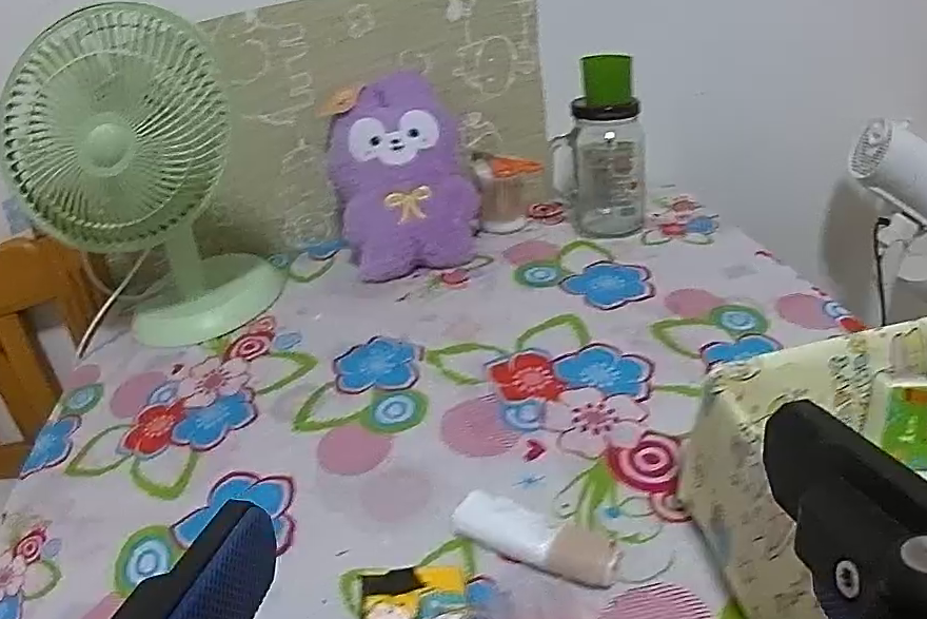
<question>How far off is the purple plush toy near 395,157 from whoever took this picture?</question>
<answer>The purple plush toy near 395,157 sits about 616 millimeters away.</answer>
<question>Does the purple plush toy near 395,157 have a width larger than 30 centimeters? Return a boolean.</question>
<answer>false</answer>
